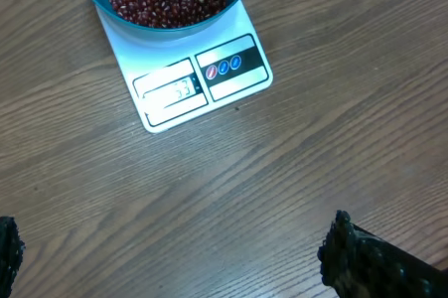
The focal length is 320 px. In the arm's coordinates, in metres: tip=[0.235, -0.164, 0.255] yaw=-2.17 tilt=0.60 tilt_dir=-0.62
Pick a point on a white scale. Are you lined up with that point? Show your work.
White scale: pixel (192, 73)
Going straight down, the gripper lands at: (174, 187)
Error right in the image ≈ 0.017 m
Error up in the image ≈ 0.123 m
Image right, in the arm's axes = (cos(yaw), sin(yaw)) = (cos(-2.17), sin(-2.17)) = (-0.564, -0.826)
Image up, in the arm's axes = (-sin(yaw), cos(yaw)) = (0.826, -0.564)
Move = error right · image right + error up · image up = 0.017 · (-0.564, -0.826) + 0.123 · (0.826, -0.564) = (0.092, -0.083) m
Target = tip + move = (0.235, -0.164) + (0.092, -0.083) = (0.327, -0.247) m
Distance to move = √(0.092² + (-0.083)²) = 0.124 m
Lined up (within 0.02 m)? 0.124 ≥ 0.02, so no
